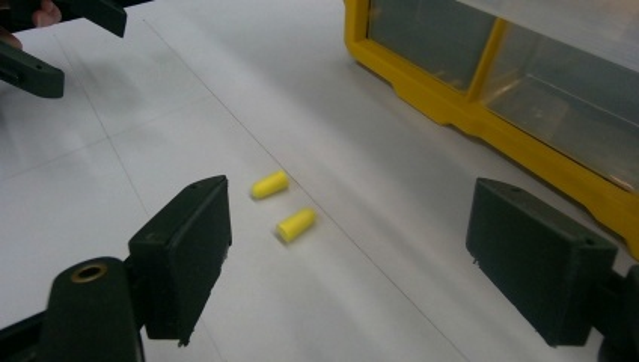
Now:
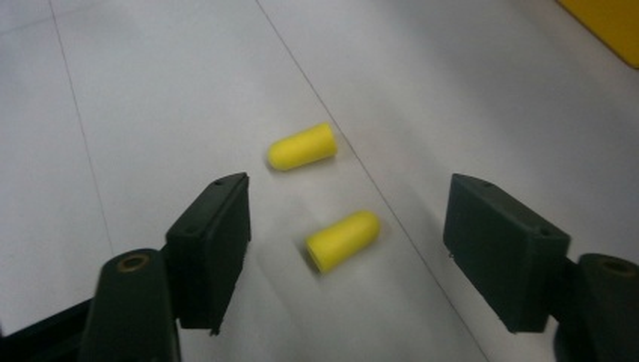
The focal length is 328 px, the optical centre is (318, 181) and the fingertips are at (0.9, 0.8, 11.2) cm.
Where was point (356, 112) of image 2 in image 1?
[297, 164]
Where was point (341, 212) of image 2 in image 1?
[294, 211]
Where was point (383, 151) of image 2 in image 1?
[314, 182]
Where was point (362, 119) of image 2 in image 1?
[301, 168]
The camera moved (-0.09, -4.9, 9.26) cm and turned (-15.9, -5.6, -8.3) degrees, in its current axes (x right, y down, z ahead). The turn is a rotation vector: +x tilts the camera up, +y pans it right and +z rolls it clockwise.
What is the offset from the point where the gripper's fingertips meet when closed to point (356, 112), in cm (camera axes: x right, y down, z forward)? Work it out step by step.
Match in image 1: (297, 164)
Lens distortion: small
Without the rotation = (297, 164) rotated by (15.9, 5.6, 8.3) degrees = (339, 69)
Disparity in y = 69 - 112 = -43 px
Pixels from centre = 69 - 181 = -112 px
Depth = (focal length * move down - pixels from centre * move ahead) / disparity = (328 * (-4.9) - (-112) * 9.26) / (-43) = (-1607.2 - (-1037.12)) / (-43) = -570.08 / (-43) = 13.3 cm
Right of the camera = (x - centre x) * depth / focal length = (356 - 318) * 13.3 / 328 = 1.5 cm
Down from the camera = (y - centre y) * depth / focal length = (112 - 181) * 13.3 / 328 = -2.8 cm
Offset = (right, down, depth) - fingertips = (1.5, -2.8, 13.3) - (0.9, 0.8, 11.2) = (0.6, -3.6, 2.1) cm
Between the fingers? no
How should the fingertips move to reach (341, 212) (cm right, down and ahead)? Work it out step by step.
Match in image 1: (294, 211)
Lens distortion: small
Without the rotation = (294, 211) rotated by (15.9, 5.6, 8.3) degrees = (329, 118)
Disparity in y = 118 - 212 = -94 px
Pixels from centre = 118 - 181 = -63 px
Depth = (focal length * move down - pixels from centre * move ahead) / disparity = (328 * (-4.9) - (-63) * 9.26) / (-94) = (-1607.2 - (-583.38)) / (-94) = -1023.82 / (-94) = 10.9 cm
Right of the camera = (x - centre x) * depth / focal length = (341 - 318) * 10.9 / 328 = 0.8 cm
Down from the camera = (y - centre y) * depth / focal length = (212 - 181) * 10.9 / 328 = 1.0 cm
Offset = (right, down, depth) - fingertips = (0.8, 1.0, 10.9) - (0.9, 0.8, 11.2) = (-0.1, 0.2, -0.3) cm
Between the fingers? yes
